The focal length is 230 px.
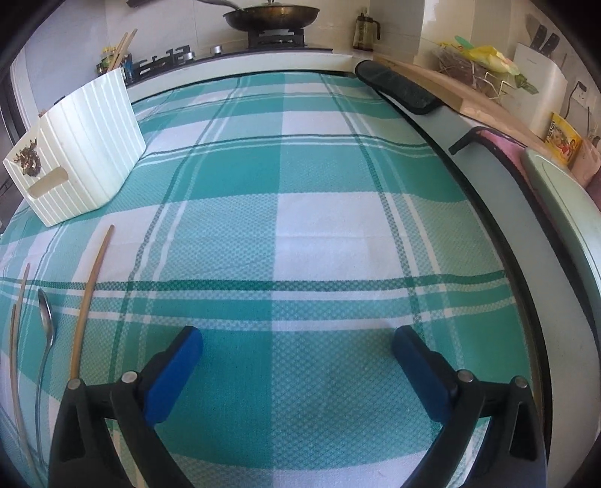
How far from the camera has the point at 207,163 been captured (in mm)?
192

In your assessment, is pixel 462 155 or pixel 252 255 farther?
pixel 462 155

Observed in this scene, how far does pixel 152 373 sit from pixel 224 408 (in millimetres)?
43

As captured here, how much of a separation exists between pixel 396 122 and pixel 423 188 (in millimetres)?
149

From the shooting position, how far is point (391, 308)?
0.115 m

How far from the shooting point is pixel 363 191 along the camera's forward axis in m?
0.166

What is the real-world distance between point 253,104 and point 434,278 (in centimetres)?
32.5

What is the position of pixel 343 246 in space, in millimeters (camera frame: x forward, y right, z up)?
(138, 28, 8)

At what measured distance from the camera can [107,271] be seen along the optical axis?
12.9cm

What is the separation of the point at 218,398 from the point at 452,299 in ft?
0.461

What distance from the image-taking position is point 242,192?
0.548 ft

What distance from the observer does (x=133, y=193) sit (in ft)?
0.578

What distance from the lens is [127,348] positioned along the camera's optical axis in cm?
10.0

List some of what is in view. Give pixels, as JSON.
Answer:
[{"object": "single chopstick", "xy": [91, 289]}, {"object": "spoon", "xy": [47, 319]}, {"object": "wok", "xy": [270, 17]}, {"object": "holder", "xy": [79, 157]}, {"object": "pale green lid", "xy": [563, 210]}, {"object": "wooden board", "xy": [469, 97]}]

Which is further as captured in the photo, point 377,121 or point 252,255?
point 377,121

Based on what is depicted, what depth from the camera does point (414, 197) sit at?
0.540 ft

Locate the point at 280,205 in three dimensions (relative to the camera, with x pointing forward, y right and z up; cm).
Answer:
(15.8, -1.1, 3.8)

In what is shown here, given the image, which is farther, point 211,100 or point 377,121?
point 211,100
